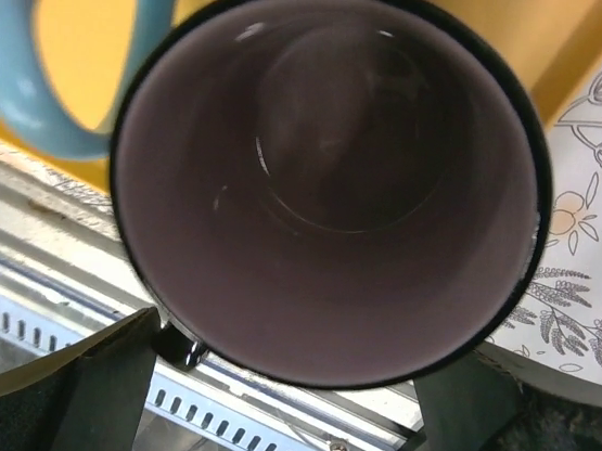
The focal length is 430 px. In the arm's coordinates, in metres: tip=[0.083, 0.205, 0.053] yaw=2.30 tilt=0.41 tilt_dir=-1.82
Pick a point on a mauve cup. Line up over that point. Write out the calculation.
Mauve cup: pixel (331, 181)
Where the gripper would land: (309, 251)
Offset right in the image ≈ 0.010 m
Offset up in the image ≈ 0.040 m
Image right, in the arm's axes = (cos(yaw), sin(yaw)) = (cos(2.30), sin(2.30)) = (-0.666, 0.746)
Image up, in the arm's axes = (-sin(yaw), cos(yaw)) = (-0.746, -0.666)
Move = offset right × image right + offset up × image up = 0.010 × (-0.666, 0.746) + 0.040 × (-0.746, -0.666) = (-0.037, -0.019) m
New position = tip + move = (0.083, 0.205) + (-0.037, -0.019) = (0.046, 0.186) m
Length of the move = √((-0.037)² + (-0.019)²) = 0.042 m
Already lined up (within 0.02 m)? 0.042 ≥ 0.02, so no
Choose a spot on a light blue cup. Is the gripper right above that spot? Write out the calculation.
Light blue cup: pixel (11, 73)
Where the gripper would land: (309, 251)
Offset right in the image ≈ -0.036 m
Offset up in the image ≈ 0.084 m
Image right, in the arm's axes = (cos(yaw), sin(yaw)) = (cos(2.30), sin(2.30)) = (-0.666, 0.746)
Image up, in the arm's axes = (-sin(yaw), cos(yaw)) = (-0.746, -0.666)
Move = offset right × image right + offset up × image up = -0.036 × (-0.666, 0.746) + 0.084 × (-0.746, -0.666) = (-0.039, -0.083) m
New position = tip + move = (0.083, 0.205) + (-0.039, -0.083) = (0.044, 0.122) m
Length of the move = √((-0.039)² + (-0.083)²) = 0.092 m
Lined up (within 0.02 m)? 0.092 ≥ 0.02, so no
